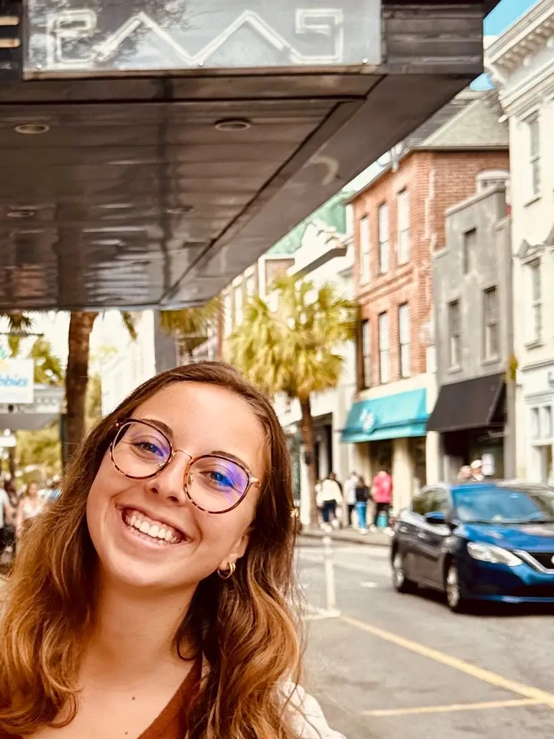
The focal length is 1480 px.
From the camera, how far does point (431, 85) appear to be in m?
7.94

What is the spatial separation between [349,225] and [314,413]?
808cm

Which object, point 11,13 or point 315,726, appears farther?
point 11,13

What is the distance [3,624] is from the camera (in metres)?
2.59

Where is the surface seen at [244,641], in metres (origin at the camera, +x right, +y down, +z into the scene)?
(-0.06, 0.48, 2.64)

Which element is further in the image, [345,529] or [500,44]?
[345,529]

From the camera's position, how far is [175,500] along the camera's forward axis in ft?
8.29

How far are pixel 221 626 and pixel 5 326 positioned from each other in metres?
31.1

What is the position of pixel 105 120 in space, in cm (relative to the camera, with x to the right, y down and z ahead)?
(-100, -145, 865)

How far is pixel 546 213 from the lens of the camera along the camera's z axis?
119ft

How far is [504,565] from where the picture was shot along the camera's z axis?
1637 cm

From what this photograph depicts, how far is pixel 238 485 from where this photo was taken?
8.50ft

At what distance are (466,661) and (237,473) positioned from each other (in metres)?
10.9

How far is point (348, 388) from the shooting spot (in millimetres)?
55993

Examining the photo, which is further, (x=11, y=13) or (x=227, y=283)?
(x=227, y=283)

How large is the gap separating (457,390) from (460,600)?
26506mm

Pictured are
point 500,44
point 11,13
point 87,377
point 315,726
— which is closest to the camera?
point 315,726

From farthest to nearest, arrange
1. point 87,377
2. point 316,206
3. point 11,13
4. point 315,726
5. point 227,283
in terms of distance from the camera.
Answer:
point 87,377, point 227,283, point 316,206, point 11,13, point 315,726

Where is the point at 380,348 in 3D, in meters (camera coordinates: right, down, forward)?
(3.66, -0.73, 52.44)

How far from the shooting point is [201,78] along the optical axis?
7.74 m

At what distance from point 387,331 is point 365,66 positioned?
1746 inches

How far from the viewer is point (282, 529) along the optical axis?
9.07ft

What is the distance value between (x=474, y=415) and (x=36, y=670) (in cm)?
3894
